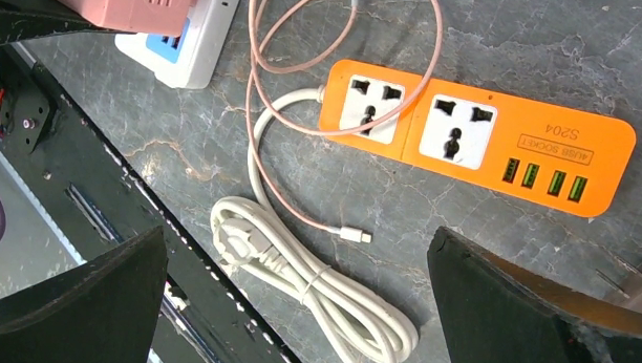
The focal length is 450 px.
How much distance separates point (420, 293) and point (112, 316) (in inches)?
9.07

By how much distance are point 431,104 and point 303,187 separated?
0.376 ft

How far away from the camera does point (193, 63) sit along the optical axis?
1.048 ft

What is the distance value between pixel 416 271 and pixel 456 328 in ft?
0.58

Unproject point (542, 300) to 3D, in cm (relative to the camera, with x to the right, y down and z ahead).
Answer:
(4.2, 2.3, 8.7)

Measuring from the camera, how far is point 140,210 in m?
0.40

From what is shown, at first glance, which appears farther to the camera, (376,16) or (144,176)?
(144,176)

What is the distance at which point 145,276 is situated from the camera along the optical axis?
124mm

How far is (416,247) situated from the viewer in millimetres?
295

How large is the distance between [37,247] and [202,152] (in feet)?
0.84

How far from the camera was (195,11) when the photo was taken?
0.31m

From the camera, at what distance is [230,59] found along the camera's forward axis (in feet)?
1.10

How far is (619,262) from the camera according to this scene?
0.25 metres

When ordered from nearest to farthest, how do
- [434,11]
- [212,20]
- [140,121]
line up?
[434,11], [212,20], [140,121]

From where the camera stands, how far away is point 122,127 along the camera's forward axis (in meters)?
0.40

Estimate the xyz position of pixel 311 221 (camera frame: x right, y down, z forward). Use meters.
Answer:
(-0.007, 0.028, 0.319)

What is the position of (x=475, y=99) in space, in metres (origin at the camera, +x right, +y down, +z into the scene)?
(0.080, -0.043, 0.239)

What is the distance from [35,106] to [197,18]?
23.0 centimetres

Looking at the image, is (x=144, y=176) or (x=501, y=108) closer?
(x=501, y=108)

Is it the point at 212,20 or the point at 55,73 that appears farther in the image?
the point at 55,73

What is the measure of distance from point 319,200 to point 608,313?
245 mm

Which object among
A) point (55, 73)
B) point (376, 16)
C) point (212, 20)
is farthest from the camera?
point (55, 73)

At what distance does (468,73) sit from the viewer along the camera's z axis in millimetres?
267
